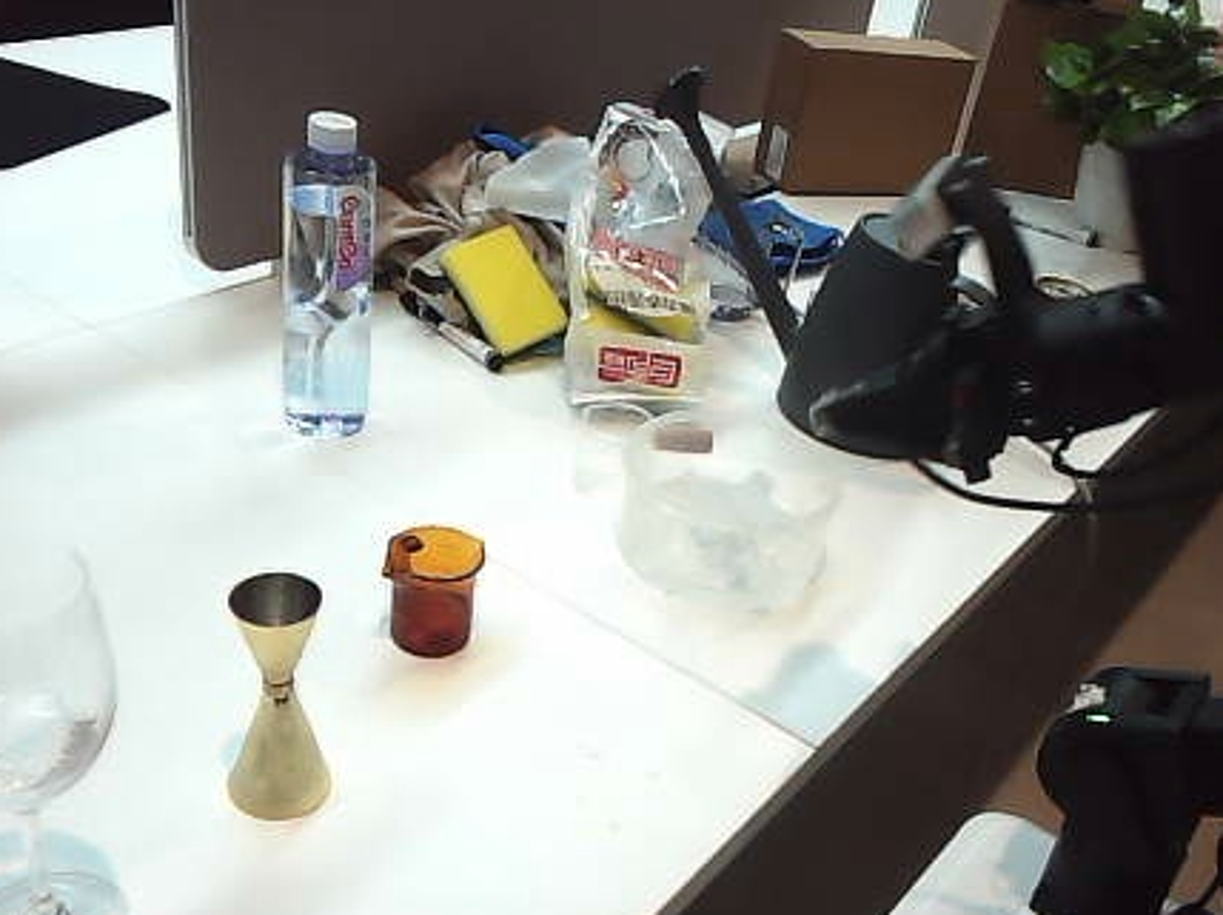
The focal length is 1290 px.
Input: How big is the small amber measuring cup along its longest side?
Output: 8.0 cm
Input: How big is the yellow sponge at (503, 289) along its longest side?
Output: 10.8 cm
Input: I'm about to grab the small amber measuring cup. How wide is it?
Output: 4.5 cm
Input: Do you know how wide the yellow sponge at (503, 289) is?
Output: 6.9 cm
